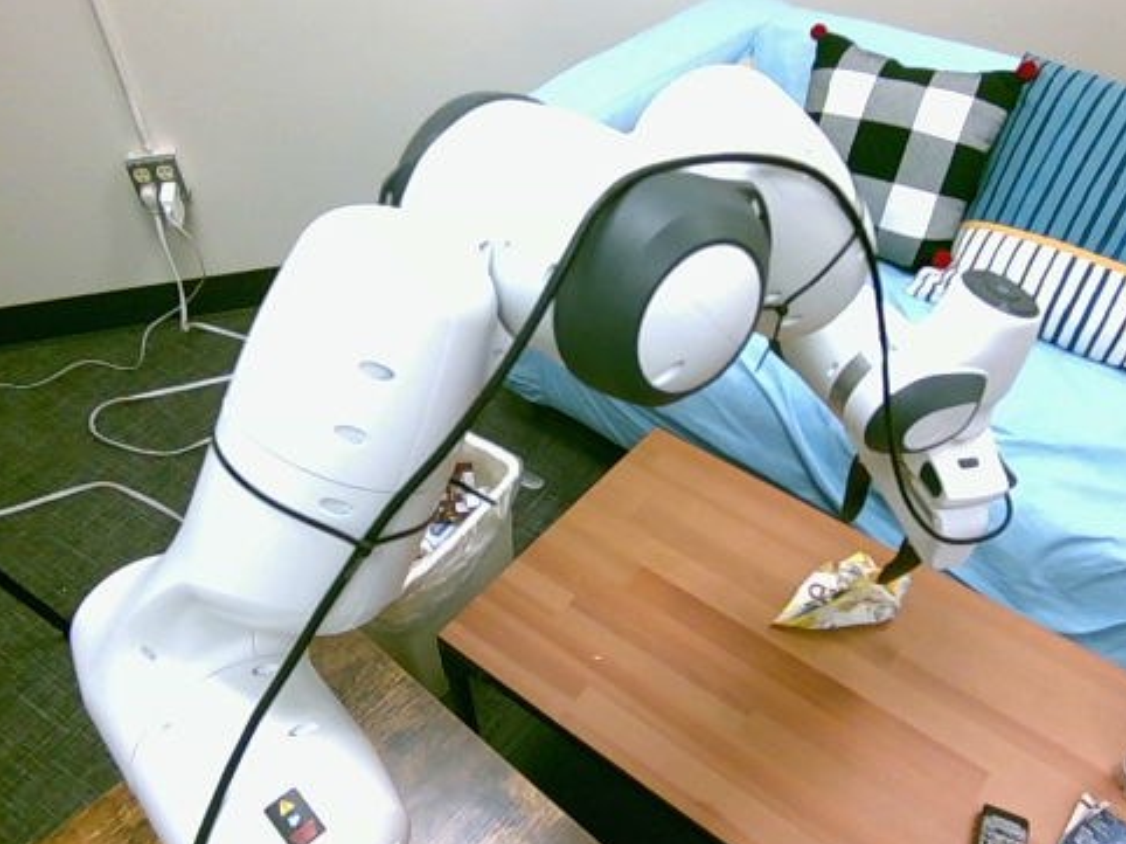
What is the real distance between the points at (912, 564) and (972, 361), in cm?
26.8
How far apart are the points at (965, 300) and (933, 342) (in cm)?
4.5
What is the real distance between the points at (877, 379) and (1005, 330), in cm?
10.8
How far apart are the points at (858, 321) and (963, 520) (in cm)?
21.2
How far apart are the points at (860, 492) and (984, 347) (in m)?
0.28
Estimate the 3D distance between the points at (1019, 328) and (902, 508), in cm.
22.4
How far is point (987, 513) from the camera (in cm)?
82.1
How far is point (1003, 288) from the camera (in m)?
0.74
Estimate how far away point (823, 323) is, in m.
0.56
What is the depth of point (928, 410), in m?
0.71
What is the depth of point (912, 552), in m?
0.90
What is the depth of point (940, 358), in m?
0.72
